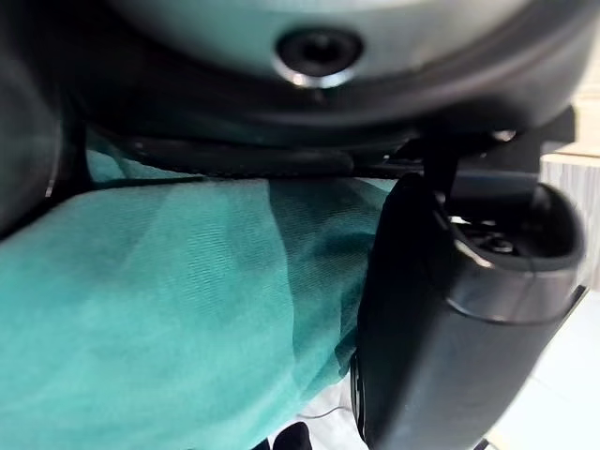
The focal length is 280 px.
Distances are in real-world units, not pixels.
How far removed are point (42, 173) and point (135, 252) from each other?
0.075 feet

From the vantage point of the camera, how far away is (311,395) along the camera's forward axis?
10.2 cm

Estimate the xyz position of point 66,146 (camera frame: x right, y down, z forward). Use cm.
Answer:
(-5.0, -1.9, 5.6)

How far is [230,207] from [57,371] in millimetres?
52

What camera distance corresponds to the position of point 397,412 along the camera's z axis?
0.066m

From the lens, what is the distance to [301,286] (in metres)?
0.081

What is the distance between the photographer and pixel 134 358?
6.7 centimetres

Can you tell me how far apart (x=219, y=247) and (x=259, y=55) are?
4.3 centimetres

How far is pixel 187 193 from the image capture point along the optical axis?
0.068 m

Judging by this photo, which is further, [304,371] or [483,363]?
[304,371]

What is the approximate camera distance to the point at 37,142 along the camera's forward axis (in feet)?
0.167

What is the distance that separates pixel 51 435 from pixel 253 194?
74 millimetres

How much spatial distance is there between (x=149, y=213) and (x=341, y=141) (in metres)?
0.047

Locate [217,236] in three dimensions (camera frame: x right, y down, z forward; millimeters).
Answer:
(-24, -1, 69)

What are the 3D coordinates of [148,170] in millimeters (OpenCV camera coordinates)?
(-39, -17, 67)

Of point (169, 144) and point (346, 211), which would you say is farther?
point (346, 211)

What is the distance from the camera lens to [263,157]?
2.50 inches

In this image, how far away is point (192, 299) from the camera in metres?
0.069

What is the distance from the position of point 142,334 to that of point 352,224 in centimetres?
6.1

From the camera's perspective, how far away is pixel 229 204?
7.1 cm

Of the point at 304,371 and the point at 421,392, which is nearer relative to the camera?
the point at 421,392
